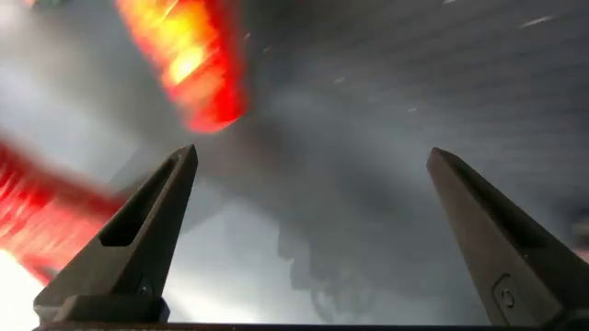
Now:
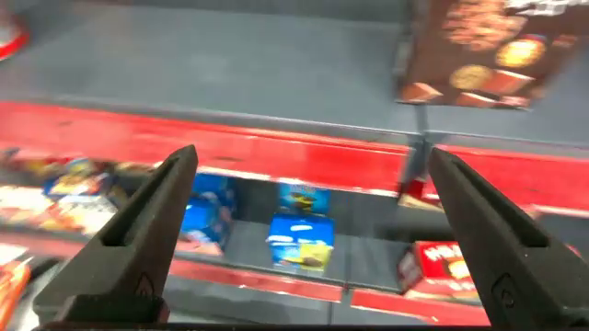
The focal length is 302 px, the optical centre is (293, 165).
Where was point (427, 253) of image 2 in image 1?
out of view
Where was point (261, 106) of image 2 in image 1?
out of view
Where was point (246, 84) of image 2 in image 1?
out of view
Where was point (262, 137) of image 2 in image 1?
out of view
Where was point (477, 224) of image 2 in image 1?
on the gripper
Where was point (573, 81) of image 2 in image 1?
out of view
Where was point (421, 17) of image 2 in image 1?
out of view
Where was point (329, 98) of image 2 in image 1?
out of view
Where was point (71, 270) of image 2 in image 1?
on the gripper
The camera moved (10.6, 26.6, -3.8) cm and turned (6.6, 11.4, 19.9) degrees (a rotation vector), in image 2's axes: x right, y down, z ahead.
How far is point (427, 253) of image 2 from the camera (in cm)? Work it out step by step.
Same point in image 1: out of view, so can't triangulate
Estimated depth ≈ 42.4 cm
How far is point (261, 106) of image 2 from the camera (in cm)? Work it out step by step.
Same point in image 1: out of view, so can't triangulate
Estimated depth ≈ 22.4 cm
